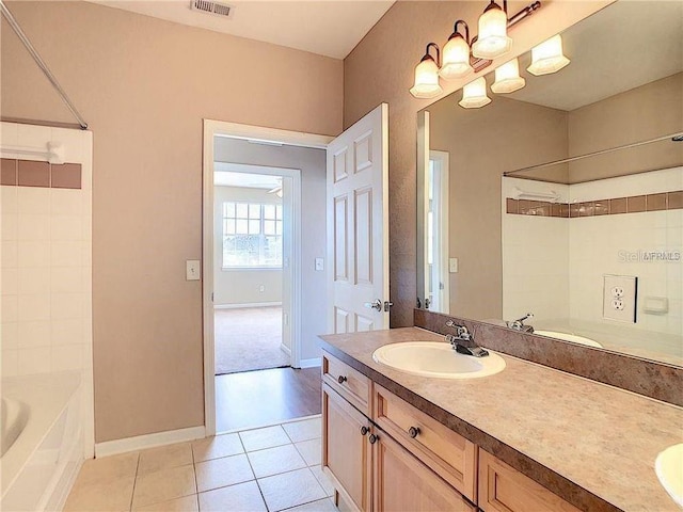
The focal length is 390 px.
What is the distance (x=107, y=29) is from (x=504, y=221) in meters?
2.47

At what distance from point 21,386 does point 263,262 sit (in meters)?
6.30

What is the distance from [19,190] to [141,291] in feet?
2.69

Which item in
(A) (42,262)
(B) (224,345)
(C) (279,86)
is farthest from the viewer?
(B) (224,345)

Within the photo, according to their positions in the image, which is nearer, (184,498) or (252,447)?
(184,498)

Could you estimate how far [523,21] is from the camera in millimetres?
1476

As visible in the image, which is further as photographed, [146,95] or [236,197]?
[236,197]

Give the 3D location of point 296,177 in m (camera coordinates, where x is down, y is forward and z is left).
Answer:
(-0.79, 3.89, 0.46)

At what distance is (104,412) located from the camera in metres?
2.30

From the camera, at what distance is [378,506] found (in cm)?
137

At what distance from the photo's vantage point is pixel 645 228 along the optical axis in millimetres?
1129

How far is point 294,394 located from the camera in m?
3.24

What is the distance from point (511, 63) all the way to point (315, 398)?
2678 millimetres

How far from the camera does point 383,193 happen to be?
2.02m

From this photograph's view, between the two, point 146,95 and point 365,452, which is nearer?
point 365,452

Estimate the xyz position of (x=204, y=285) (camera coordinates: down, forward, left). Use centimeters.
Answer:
(19, 249, 88)

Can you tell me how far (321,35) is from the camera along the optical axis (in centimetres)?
261

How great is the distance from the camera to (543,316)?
4.69 feet

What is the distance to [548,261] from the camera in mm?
1437

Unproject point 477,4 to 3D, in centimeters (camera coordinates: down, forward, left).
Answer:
(-109, 168, -59)

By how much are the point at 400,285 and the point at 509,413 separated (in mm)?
1309

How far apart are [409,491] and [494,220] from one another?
1.11 meters

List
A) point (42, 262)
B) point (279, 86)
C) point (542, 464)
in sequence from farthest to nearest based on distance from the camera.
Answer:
point (279, 86), point (42, 262), point (542, 464)
